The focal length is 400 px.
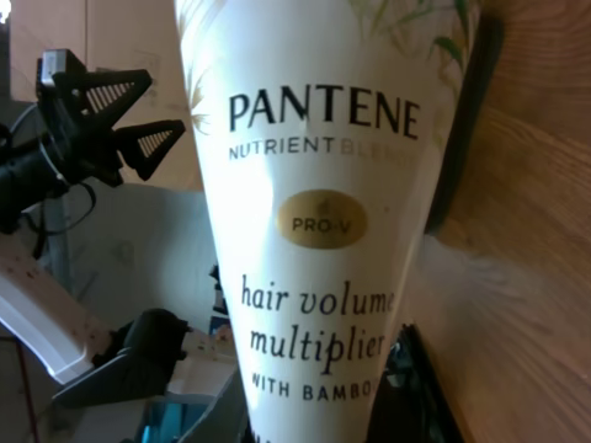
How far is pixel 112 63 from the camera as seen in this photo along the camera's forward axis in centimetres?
83.9

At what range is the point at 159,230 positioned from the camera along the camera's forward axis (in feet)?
12.340

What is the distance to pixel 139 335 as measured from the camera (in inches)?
18.40

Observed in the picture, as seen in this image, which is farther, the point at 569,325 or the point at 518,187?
the point at 518,187

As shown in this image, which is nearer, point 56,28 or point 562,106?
point 562,106

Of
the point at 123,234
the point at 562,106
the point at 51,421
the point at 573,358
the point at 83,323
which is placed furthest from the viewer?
the point at 51,421

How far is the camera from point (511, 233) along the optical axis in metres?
0.436

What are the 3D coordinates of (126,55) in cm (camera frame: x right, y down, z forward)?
(-35.1, -34.5, 83.5)

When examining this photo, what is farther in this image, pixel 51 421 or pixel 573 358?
pixel 51 421

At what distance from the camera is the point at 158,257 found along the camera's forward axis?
12.553 feet

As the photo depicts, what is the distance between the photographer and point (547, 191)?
391 millimetres

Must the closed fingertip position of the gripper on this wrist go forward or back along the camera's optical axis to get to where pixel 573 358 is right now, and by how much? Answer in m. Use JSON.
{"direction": "forward", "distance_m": 0.237}

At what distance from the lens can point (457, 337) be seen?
0.518 m

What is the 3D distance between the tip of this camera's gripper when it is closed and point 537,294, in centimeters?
37.6

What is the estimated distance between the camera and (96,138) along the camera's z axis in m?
0.364

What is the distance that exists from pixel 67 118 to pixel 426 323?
1.751 feet

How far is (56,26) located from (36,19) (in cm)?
4.0

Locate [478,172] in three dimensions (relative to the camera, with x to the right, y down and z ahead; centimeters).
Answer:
(24.3, -6.5, 52.2)

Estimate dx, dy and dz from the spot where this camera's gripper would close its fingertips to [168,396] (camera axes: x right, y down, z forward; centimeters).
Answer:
(-15.2, 17.2, 37.9)

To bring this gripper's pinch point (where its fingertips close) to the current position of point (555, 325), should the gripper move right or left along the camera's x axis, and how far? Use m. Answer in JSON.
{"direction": "right", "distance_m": 0.236}

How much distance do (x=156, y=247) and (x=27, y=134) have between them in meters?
3.575

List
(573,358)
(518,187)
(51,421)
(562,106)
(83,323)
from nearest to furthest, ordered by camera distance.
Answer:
1. (573,358)
2. (562,106)
3. (518,187)
4. (83,323)
5. (51,421)

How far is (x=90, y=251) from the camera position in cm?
378.1

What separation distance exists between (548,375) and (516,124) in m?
0.274

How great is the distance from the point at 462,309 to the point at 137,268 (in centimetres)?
376.7

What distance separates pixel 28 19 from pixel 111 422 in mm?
3924

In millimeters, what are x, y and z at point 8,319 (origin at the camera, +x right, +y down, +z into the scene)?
(-307, 105, 434)
